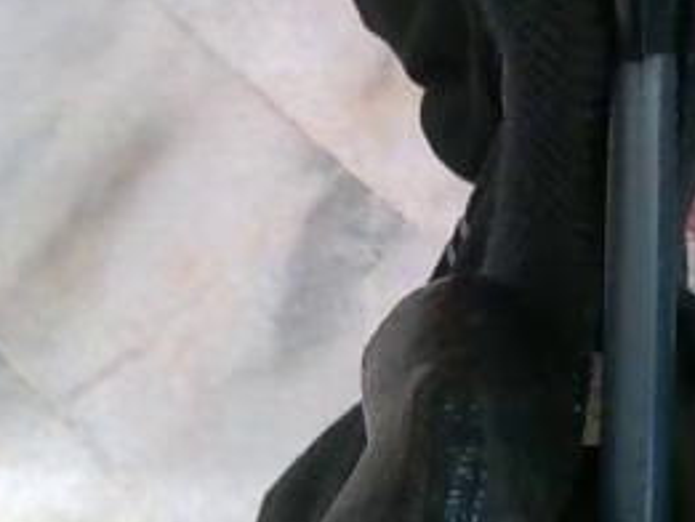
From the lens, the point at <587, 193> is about 0.087 metres away.
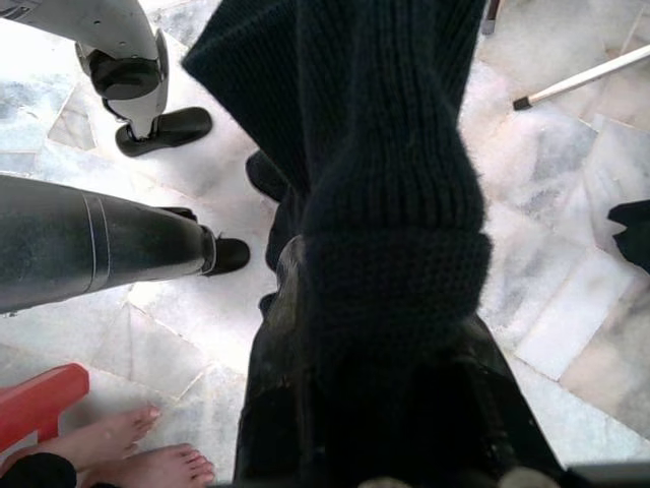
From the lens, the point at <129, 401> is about 0.747 metres away.
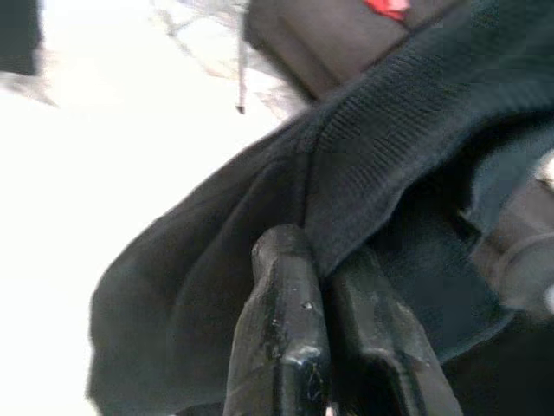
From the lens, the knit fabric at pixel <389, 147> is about 0.073 metres away.
